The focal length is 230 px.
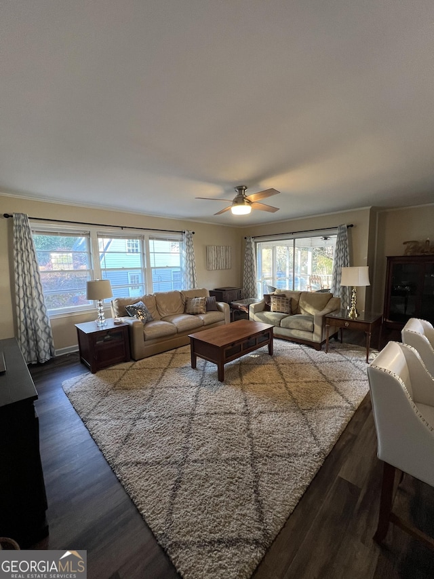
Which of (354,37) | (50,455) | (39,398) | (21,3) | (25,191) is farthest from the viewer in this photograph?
(25,191)

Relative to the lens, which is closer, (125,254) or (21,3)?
(21,3)

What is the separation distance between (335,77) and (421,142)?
1.37 metres

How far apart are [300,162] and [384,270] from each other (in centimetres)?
405

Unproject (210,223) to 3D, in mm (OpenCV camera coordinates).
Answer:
(-166, -1699, 6039)

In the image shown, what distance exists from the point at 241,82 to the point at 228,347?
99.8 inches

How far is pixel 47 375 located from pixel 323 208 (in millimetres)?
5456

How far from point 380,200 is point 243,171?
301 centimetres

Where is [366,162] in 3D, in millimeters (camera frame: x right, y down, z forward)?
(1605, -1361, 2510)

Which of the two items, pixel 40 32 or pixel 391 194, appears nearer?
pixel 40 32

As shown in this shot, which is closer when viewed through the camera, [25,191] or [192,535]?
[192,535]

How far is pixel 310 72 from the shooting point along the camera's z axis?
4.26 feet

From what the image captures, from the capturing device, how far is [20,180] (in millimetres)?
2891

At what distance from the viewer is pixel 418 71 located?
1302 millimetres

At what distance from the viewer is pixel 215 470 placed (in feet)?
5.55

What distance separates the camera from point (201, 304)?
15.5 ft

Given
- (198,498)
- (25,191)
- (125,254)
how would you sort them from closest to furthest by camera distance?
(198,498) → (25,191) → (125,254)

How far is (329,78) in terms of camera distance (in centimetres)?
134

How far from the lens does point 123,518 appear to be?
1.41 m

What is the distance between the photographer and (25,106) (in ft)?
5.02

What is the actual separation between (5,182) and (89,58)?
8.64 feet

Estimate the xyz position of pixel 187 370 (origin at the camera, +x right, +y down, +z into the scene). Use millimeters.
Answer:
(-410, 1122, 3250)

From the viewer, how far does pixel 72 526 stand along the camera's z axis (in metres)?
1.36
